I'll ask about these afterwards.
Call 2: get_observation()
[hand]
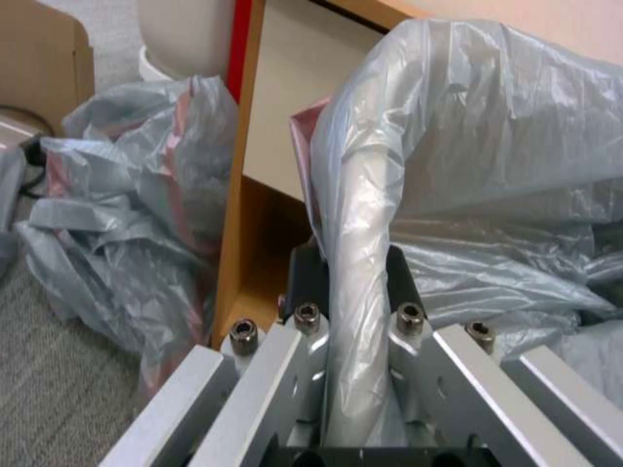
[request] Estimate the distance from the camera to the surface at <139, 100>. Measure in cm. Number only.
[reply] 64.4
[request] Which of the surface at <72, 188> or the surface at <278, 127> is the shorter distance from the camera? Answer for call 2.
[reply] surface at <278, 127>
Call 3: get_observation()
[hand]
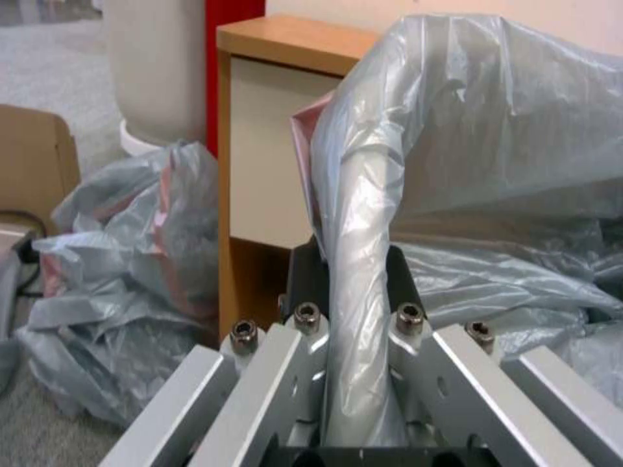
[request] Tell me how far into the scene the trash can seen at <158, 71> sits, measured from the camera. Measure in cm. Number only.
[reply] 83.9
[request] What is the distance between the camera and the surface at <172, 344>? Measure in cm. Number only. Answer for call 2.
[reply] 34.9
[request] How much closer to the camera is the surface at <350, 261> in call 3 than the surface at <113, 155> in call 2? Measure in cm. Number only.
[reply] 32.3
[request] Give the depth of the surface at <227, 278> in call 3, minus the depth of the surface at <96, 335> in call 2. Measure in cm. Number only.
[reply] -7.3
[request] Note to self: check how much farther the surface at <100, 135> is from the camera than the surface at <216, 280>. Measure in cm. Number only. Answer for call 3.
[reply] 66.6
